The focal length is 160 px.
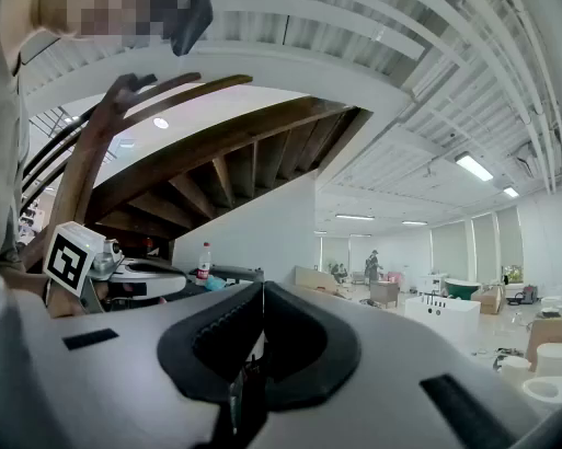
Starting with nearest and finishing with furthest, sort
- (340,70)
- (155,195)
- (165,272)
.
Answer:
(165,272) < (340,70) < (155,195)

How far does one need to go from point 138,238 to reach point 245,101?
1429 mm

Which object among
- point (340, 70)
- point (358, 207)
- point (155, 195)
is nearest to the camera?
point (340, 70)

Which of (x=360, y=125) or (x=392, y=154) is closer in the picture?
(x=360, y=125)

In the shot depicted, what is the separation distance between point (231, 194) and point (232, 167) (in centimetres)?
51.3

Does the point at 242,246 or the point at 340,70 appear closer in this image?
the point at 340,70

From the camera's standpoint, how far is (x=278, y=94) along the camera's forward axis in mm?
923

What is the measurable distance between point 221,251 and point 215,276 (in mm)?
547

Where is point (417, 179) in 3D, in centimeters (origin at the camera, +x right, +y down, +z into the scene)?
(253.9, -76.2, 254.5)

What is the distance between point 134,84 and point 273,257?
85.27 inches

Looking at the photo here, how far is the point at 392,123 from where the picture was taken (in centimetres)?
113.1

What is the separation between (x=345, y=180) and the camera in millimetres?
2850

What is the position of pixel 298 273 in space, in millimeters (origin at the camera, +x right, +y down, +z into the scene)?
(217, 598, 2024)

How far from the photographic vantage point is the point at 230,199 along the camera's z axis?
172.0cm

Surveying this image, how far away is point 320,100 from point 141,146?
1.519 meters

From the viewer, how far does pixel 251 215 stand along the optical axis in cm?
201.4

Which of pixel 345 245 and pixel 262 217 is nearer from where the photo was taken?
pixel 262 217

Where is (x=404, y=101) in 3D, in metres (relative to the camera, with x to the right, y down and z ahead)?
(0.949, -0.877, 0.889)

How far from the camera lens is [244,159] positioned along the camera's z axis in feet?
3.658

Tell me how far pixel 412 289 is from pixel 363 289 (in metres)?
1.879

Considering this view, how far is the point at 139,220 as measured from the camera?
1105mm

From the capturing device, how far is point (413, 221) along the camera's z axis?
178.87 inches

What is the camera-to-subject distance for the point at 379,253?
17.672ft
